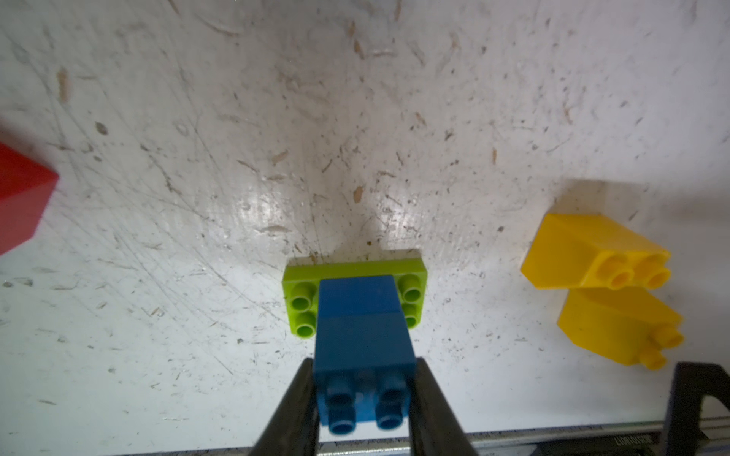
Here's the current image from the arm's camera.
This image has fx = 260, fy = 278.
[request] Checking: how far is pixel <380, 345> from my camera right now?
[reply] 8.4 cm
[request] Tell me which of pixel <365, 197> and pixel <417, 48> sits nearer to the lens.
[reply] Pixel <417, 48>
[request] Next, the distance between the lime brick at <300, 304> and pixel <365, 197>.
[reply] 5.2 cm
[request] depth of the lime brick at <300, 304>
[reply] 11.0 cm
[request] Depth estimate for pixel <78, 436>, please.
[reply] 15.6 cm
[request] Say the depth of pixel <305, 186>.
[reply] 9.6 cm
